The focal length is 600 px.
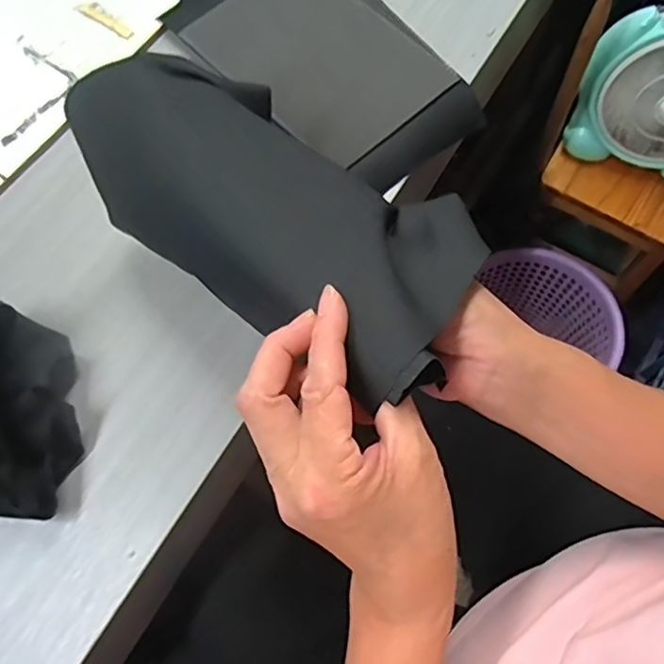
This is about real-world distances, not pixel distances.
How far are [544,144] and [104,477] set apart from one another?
2.383 ft

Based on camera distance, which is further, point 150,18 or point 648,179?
point 648,179

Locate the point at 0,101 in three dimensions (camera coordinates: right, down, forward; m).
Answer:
(-0.301, -0.209, 0.547)

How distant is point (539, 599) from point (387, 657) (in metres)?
0.170

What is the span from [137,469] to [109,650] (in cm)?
23.1

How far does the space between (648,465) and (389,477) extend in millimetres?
175

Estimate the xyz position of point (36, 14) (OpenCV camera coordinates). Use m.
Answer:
(-0.285, -0.305, 0.580)

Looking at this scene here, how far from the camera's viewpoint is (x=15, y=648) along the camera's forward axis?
393 mm

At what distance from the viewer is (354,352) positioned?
0.918ft

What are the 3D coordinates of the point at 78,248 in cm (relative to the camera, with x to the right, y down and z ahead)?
(-20.6, -6.8, 48.9)

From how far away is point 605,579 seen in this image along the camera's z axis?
38.8 centimetres

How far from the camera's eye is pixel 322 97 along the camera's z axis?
531 millimetres

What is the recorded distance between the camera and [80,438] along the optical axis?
428mm

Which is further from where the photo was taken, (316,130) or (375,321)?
(316,130)

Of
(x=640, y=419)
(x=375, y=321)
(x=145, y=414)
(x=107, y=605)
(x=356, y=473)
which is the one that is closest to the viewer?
(x=356, y=473)

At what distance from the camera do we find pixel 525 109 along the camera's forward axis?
40.13 inches

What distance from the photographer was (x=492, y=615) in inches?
16.22

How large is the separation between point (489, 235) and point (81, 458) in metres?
0.761

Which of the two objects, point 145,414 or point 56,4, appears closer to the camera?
point 145,414

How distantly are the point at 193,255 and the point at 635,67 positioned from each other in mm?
702

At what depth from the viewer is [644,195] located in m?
0.866

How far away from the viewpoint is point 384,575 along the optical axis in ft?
0.862

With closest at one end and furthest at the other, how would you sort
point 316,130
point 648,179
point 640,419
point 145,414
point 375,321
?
point 375,321 → point 640,419 → point 145,414 → point 316,130 → point 648,179
